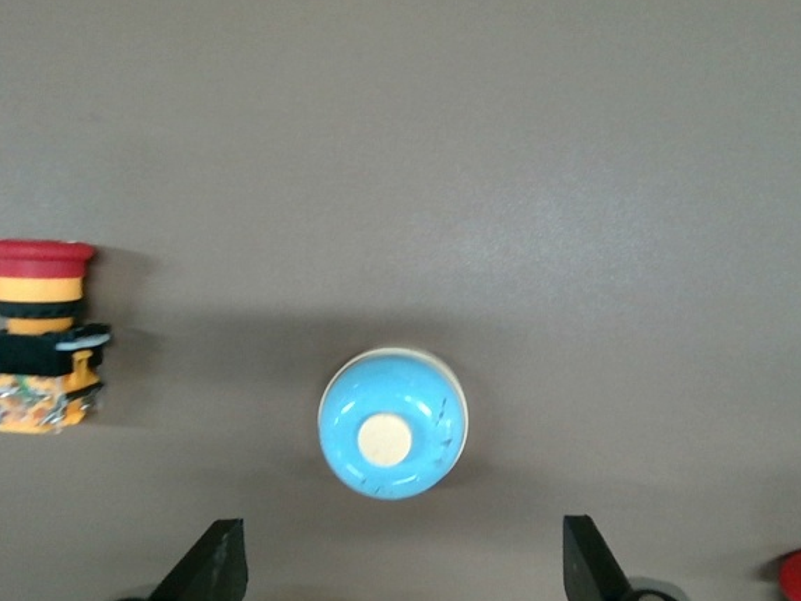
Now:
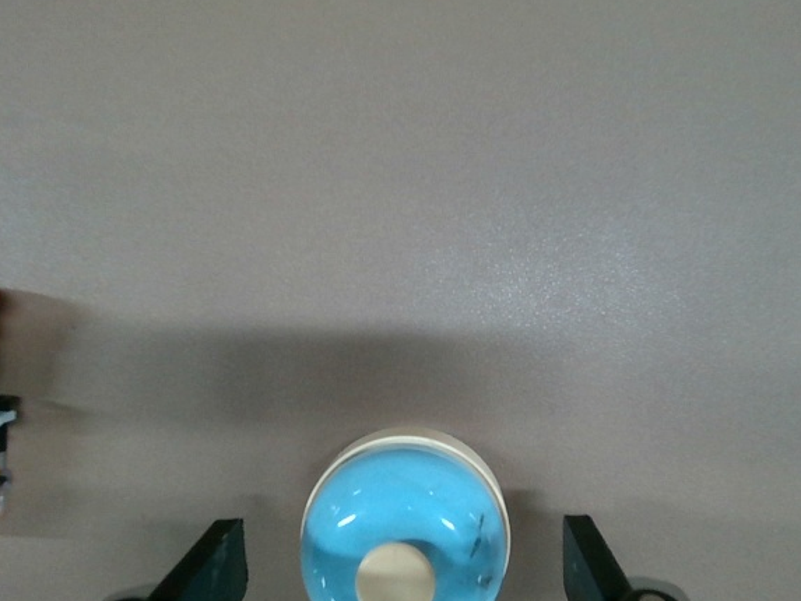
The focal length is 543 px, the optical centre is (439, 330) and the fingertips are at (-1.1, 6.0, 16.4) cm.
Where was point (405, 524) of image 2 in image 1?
[391, 403]
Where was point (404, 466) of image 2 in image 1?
[392, 365]
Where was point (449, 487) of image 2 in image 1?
[422, 380]
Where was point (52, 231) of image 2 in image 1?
[128, 202]
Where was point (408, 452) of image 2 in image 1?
[394, 359]
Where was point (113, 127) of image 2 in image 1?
[170, 122]
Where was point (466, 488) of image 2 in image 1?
[435, 383]
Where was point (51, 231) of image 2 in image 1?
[127, 202]
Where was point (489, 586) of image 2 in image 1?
[450, 445]
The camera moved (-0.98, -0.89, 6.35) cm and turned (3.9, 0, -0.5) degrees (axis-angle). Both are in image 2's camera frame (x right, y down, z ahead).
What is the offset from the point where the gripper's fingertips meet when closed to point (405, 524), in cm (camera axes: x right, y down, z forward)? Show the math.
Same point in image 1: (391, 403)
Lens distortion: small
With the camera's turn undone = (391, 403) rotated by (-3.9, 0, 0.5) degrees = (390, 441)
Parallax in y = 441 - 524 = -83 px
Pixels from centre = 441 - 330 = 111 px
Depth = (focal length * move down - pixels from centre * move ahead) / parallax = (543 * (-0.89) - 111 * 6.35) / (-83) = (-483.27 - 704.85) / (-83) = -1188.12 / (-83) = 14.3 cm
Right of the camera = (x - centre x) * depth / focal length = (405 - 439) * 14.3 / 543 = -0.9 cm
Down from the camera = (y - centre y) * depth / focal length = (524 - 330) * 14.3 / 543 = 5.1 cm
From the fingertips = (right, down, depth) - fingertips = (-0.9, 5.1, 14.3) - (-1.1, 6.0, 16.4) = (0.2, -0.9, -2.1) cm
Is that point where the fingertips would close? maybe
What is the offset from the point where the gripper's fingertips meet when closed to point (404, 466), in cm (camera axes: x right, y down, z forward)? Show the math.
Same point in image 1: (392, 365)
Lens distortion: small
With the camera's turn undone = (392, 365) rotated by (-3.9, 0, 0.5) degrees = (391, 402)
Parallax in y = 402 - 466 = -64 px
Pixels from centre = 402 - 330 = 72 px
Depth = (focal length * move down - pixels from centre * move ahead) / parallax = (543 * (-0.89) - 72 * 6.35) / (-64) = (-483.27 - 457.2) / (-64) = -940.47 / (-64) = 14.7 cm
Right of the camera = (x - centre x) * depth / focal length = (404 - 439) * 14.7 / 543 = -0.9 cm
Down from the camera = (y - centre y) * depth / focal length = (466 - 330) * 14.7 / 543 = 3.7 cm
From the fingertips = (right, down, depth) - fingertips = (-0.9, 3.7, 14.7) - (-1.1, 6.0, 16.4) = (0.2, -2.3, -1.7) cm
Is that point where the fingertips would close? no
